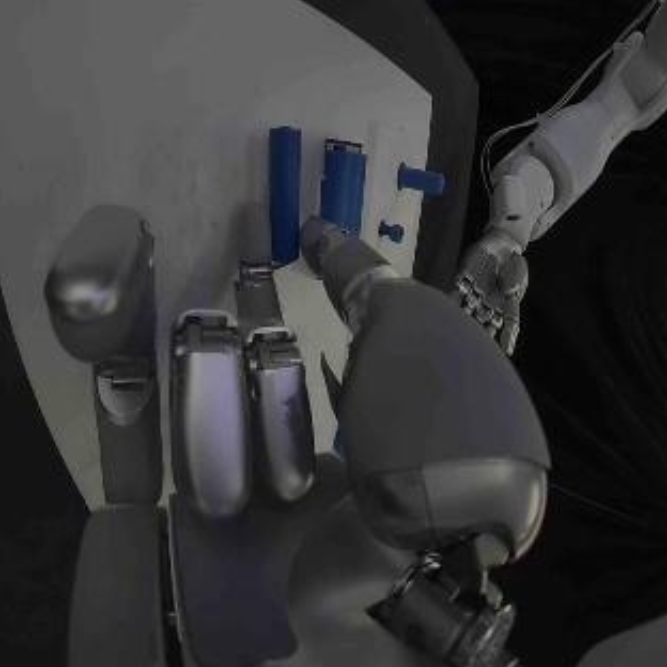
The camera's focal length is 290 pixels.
### Tell me whether the bar located at 285,193 is closer to the camera than pixel 460,195.
(A) Yes (B) No
A

### Tell me whether pixel 193,182 is closer to the camera than pixel 300,88.
(A) No (B) Yes
B

### Tell me whether pixel 240,35 is closer to the camera than the shorter block located at 343,184.
(A) Yes (B) No
A

### Tell me whether pixel 394,86 is closer to the camera than pixel 559,244.
(A) Yes (B) No
A

### At what distance from the camera does pixel 377,150 appear?
(A) 21.3 cm (B) 15.1 cm (C) 30.2 cm
A

### Using depth, how far is the bar located at 285,193 from the shorter block located at 343,184?
(A) 3.7 cm (B) 5.7 cm
A

